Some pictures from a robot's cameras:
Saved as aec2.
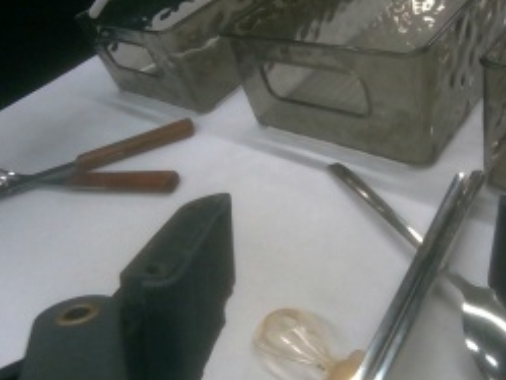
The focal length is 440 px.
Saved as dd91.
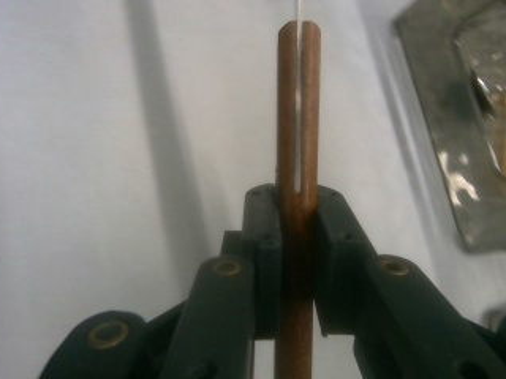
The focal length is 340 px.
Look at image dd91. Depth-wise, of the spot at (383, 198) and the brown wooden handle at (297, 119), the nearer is the brown wooden handle at (297, 119).
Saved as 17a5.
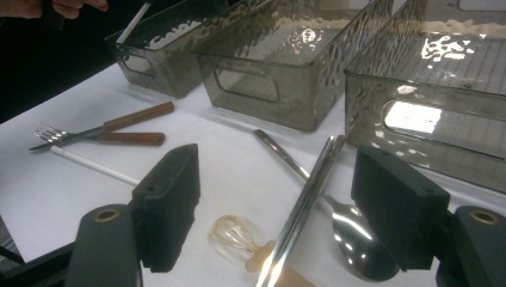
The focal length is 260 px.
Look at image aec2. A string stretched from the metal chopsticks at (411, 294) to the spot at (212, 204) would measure 12.1 centimeters.
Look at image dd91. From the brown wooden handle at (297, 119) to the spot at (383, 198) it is 11.0 centimeters.
